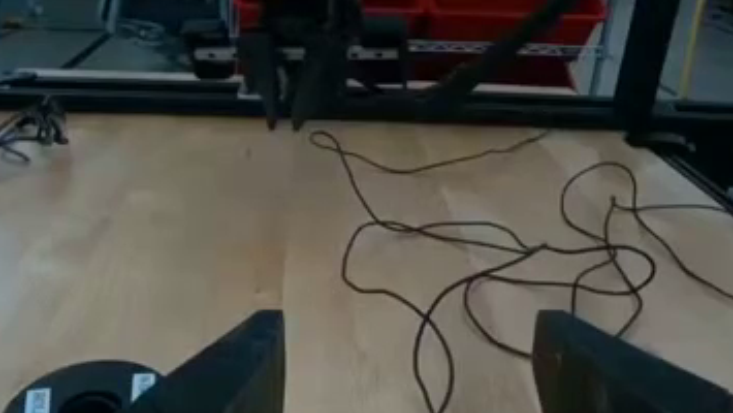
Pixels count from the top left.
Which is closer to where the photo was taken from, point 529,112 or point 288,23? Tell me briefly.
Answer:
Measured from the camera, the closer of point 529,112 and point 288,23 is point 288,23.
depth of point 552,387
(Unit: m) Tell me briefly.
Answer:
Looking through the camera, point 552,387 is about 0.096 metres away.
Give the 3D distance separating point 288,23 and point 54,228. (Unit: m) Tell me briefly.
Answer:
The real-world distance between point 288,23 and point 54,228 is approximately 0.241 metres.
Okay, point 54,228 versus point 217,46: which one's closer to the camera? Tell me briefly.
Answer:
In the comparison between point 54,228 and point 217,46, the closer to the camera is point 54,228.
